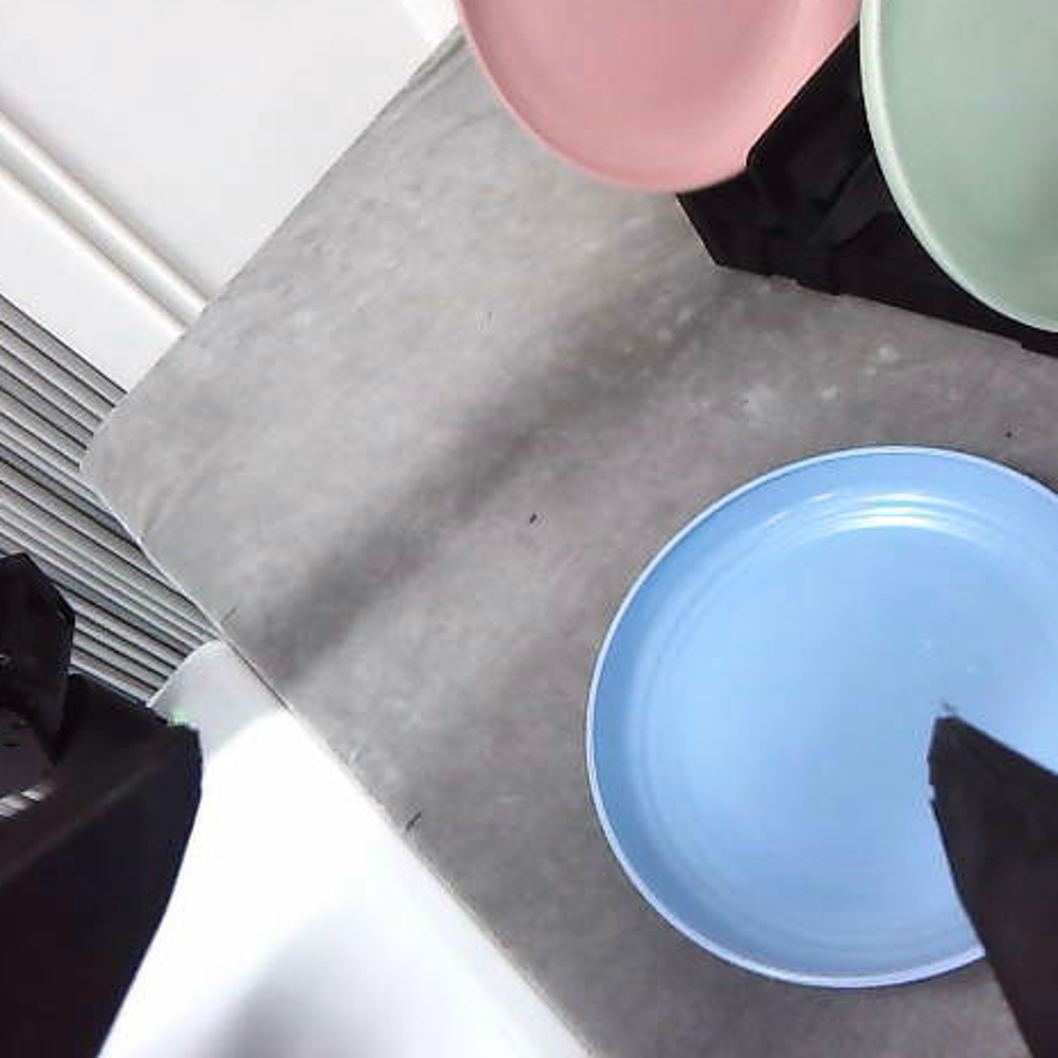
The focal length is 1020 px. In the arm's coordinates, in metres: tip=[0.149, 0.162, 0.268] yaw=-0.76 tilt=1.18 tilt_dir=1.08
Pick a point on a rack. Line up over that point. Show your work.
Rack: at (777, 219)
Going straight down, the gripper lands: below the picture
Error right in the picture ≈ -0.005 m
Error up in the picture ≈ 0.375 m
Picture right, in the arm's axes = (cos(yaw), sin(yaw)) = (cos(-0.76), sin(-0.76)) = (0.725, -0.689)
Picture up, in the arm's axes = (-sin(yaw), cos(yaw)) = (0.689, 0.725)
Move = error right × picture right + error up × picture up = -0.005 × (0.725, -0.689) + 0.375 × (0.689, 0.725) = (0.255, 0.275) m
New position = tip + move = (0.149, 0.162) + (0.255, 0.275) = (0.404, 0.437) m
Distance to move = √(0.255² + 0.275²) = 0.375 m
Already lined up (within 0.02 m)? 0.375 ≥ 0.02, so no
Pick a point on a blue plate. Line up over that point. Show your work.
Blue plate: at (868, 704)
Going straight down, the gripper lands: below the picture
Error right in the picture ≈ -0.021 m
Error up in the picture ≈ 0.136 m
Picture right, in the arm's axes = (cos(yaw), sin(yaw)) = (cos(-0.76), sin(-0.76)) = (0.725, -0.689)
Picture up, in the arm's axes = (-sin(yaw), cos(yaw)) = (0.689, 0.725)
Move = error right × picture right + error up × picture up = -0.021 × (0.725, -0.689) + 0.136 × (0.689, 0.725) = (0.078, 0.113) m
New position = tip + move = (0.149, 0.162) + (0.078, 0.113) = (0.227, 0.275) m
Distance to move = √(0.078² + 0.113²) = 0.137 m
Already lined up (within 0.02 m)? 0.137 ≥ 0.02, so no
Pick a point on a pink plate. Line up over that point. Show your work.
Pink plate: at (651, 60)
Going straight down, the gripper lands: below the picture
Error right in the picture ≈ -0.028 m
Error up in the picture ≈ 0.427 m
Picture right, in the arm's axes = (cos(yaw), sin(yaw)) = (cos(-0.76), sin(-0.76)) = (0.725, -0.689)
Picture up, in the arm's axes = (-sin(yaw), cos(yaw)) = (0.689, 0.725)
Move = error right × picture right + error up × picture up = -0.028 × (0.725, -0.689) + 0.427 × (0.689, 0.725) = (0.274, 0.329) m
New position = tip + move = (0.149, 0.162) + (0.274, 0.329) = (0.423, 0.491) m
Distance to move = √(0.274² + 0.329²) = 0.428 m
Already lined up (within 0.02 m)? 0.428 ≥ 0.02, so no
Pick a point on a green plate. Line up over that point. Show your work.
Green plate: at (1027, 126)
Going straight down, the gripper lands: below the picture
Error right in the picture ≈ 0.099 m
Error up in the picture ≈ 0.290 m
Picture right, in the arm's axes = (cos(yaw), sin(yaw)) = (cos(-0.76), sin(-0.76)) = (0.725, -0.689)
Picture up, in the arm's axes = (-sin(yaw), cos(yaw)) = (0.689, 0.725)
Move = error right × picture right + error up × picture up = 0.099 × (0.725, -0.689) + 0.290 × (0.689, 0.725) = (0.272, 0.142) m
New position = tip + move = (0.149, 0.162) + (0.272, 0.142) = (0.421, 0.304) m
Distance to move = √(0.272² + 0.142²) = 0.307 m
Already lined up (within 0.02 m)? 0.307 ≥ 0.02, so no
